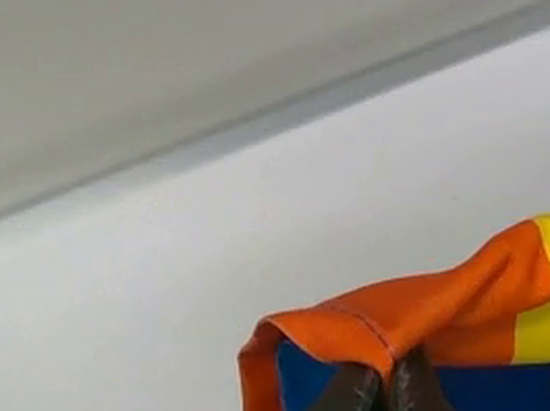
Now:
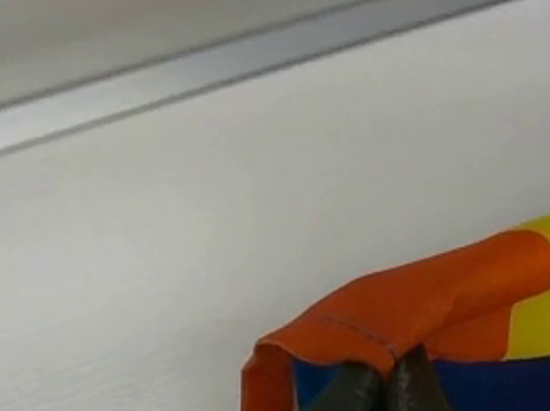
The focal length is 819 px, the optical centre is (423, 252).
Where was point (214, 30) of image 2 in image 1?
[147, 143]
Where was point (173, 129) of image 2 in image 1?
[118, 215]
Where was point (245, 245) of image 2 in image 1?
[172, 290]
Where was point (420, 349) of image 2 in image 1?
on the gripper
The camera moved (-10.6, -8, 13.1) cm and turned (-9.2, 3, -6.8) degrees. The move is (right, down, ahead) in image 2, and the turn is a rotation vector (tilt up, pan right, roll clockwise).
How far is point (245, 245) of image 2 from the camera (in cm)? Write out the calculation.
Match in image 1: (172, 290)
Lens distortion: small
With the camera's turn undone = (172, 290) rotated by (9.2, -3, 6.8) degrees = (127, 124)
Shift in y = 124 - 245 = -121 px
Pixels from centre = 124 - 252 = -128 px
Depth = (focal length * move down - pixels from centre * move ahead) / shift = (819 * (-8) - (-128) * 13.1) / (-121) = (-6552 - (-1676.8)) / (-121) = -4875.2 / (-121) = 40.3 cm
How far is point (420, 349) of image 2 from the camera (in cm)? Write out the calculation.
Match in image 1: it moves with the camera, so can't triangulate
Depth: about 13.4 cm
